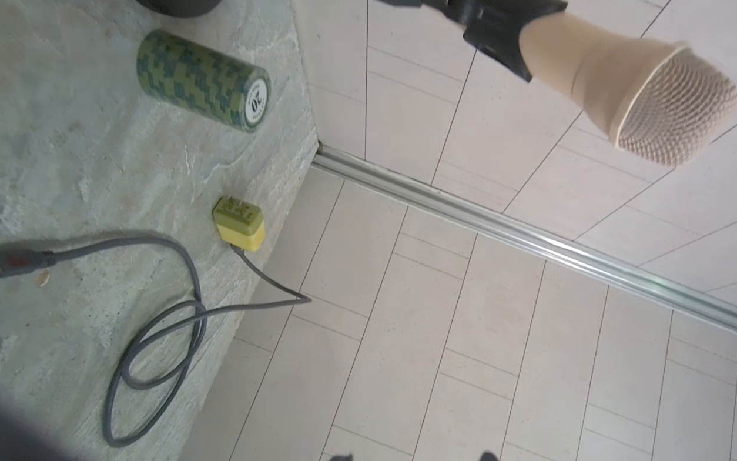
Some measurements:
- How far apart are the yellow charger at column 237, row 220 and the loose plug at column 7, row 262 in real space, point to point? In millimetres, please.
= 183
- Next: depth of the yellow charger at column 237, row 220 minus depth of pixel column 241, row 123. In millimetres, please.
= 131
- Between the green chip roll at column 203, row 81 and the loose plug at column 7, row 262, what's closest to the camera?
= loose plug
- Give the depth of pixel column 331, row 100 relative to the camera. In millimetres, please.
= 564
- Which is nearer to us in this shot, pixel column 686, row 279 or pixel column 686, row 194?
= pixel column 686, row 194
- Is pixel column 144, row 358 less than 700mm from the camera? Answer yes or no.
= yes
- Find the distance between pixel column 287, row 6 and the camera. In millimetres, please.
= 392
- How far from the green chip roll at column 203, row 81 is pixel column 287, row 6? In millimetres, please.
= 190
